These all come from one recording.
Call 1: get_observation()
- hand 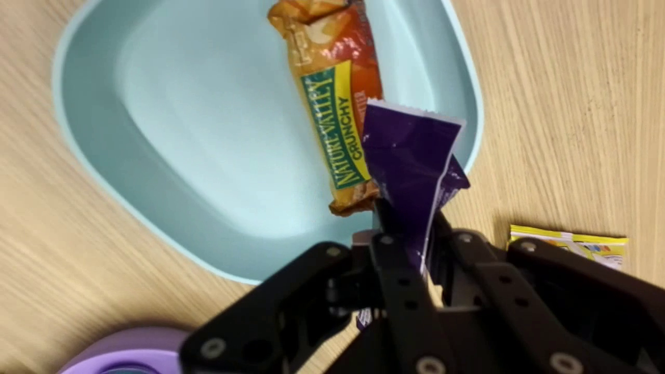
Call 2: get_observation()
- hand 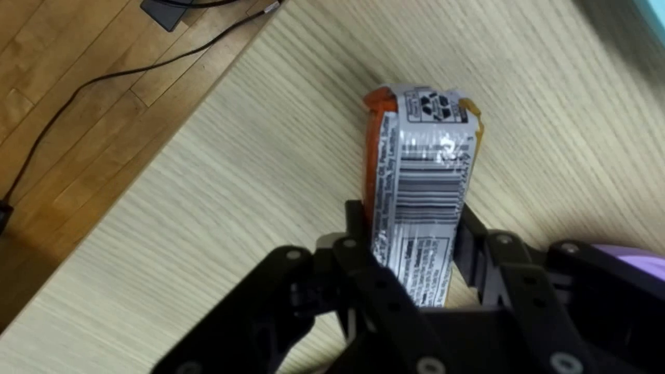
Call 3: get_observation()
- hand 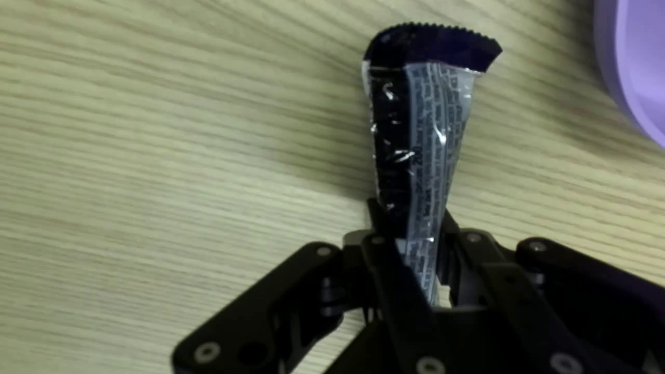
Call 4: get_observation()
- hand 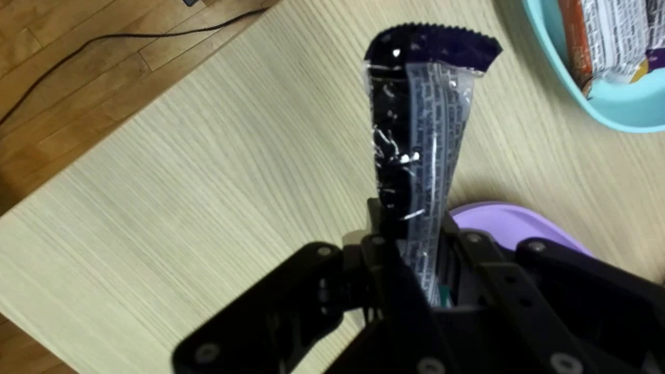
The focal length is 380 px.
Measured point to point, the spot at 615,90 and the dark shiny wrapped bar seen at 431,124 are 229 millimetres apart.
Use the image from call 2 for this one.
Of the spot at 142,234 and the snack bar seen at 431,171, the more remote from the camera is the spot at 142,234.
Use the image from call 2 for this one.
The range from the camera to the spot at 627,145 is 203 millimetres.
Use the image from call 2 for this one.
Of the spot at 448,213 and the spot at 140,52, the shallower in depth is the spot at 448,213.
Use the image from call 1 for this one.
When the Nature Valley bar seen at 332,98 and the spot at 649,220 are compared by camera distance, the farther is the spot at 649,220.
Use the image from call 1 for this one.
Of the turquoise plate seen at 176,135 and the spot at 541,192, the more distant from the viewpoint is the spot at 541,192.
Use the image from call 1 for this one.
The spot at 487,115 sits 238 millimetres from the camera.
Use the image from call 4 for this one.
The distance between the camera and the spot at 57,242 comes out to 323 millimetres.
